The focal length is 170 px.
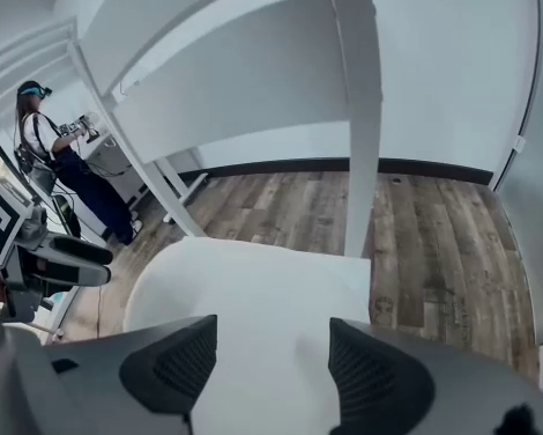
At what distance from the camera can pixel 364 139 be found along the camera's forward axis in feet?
0.443

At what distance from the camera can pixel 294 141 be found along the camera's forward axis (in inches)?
44.18

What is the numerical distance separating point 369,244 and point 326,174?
0.611 metres

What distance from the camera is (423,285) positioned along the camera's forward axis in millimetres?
522

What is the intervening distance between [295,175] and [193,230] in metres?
1.001

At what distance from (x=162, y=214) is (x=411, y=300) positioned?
1.878m

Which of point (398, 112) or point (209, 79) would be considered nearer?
point (209, 79)

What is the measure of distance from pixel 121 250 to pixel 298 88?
1935mm

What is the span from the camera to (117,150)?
58.36 inches

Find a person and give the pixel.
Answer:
[42, 133]

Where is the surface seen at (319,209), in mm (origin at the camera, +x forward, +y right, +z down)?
(946, 265, -43)

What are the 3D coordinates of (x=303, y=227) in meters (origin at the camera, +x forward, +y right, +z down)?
(0.895, 0.166, 0.050)

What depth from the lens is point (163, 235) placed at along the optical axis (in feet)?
4.133

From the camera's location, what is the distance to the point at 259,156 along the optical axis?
1308 mm

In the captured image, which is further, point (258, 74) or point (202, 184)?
point (202, 184)

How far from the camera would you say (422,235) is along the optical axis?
65.6 centimetres

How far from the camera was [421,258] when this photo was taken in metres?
0.593

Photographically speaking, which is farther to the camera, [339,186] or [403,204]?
[339,186]
